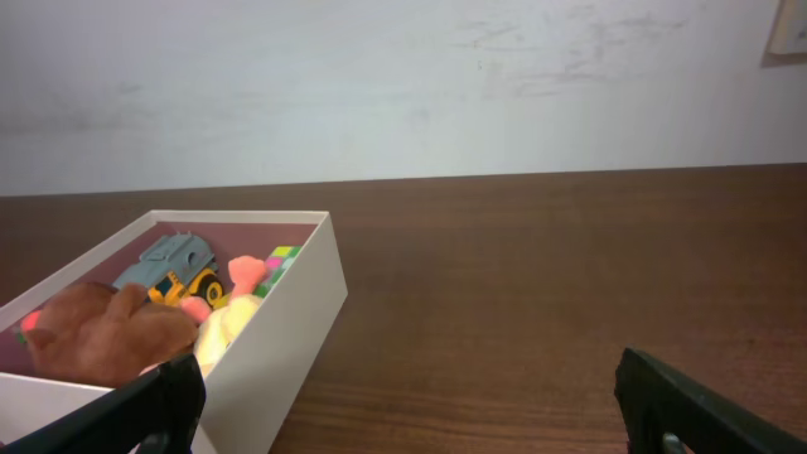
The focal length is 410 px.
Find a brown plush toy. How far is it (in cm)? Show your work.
Pixel: (98, 336)
Edge pixels: (25, 335), (197, 335)
Apparent span = 197 - 25 = 172 px
Actual span ≈ 11.3 cm
Distance = focal length · actual span / apparent span = 410 · 11.3 / 172 = 26.9 cm
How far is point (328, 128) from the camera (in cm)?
61.7
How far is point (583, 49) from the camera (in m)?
0.516
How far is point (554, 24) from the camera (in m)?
0.507
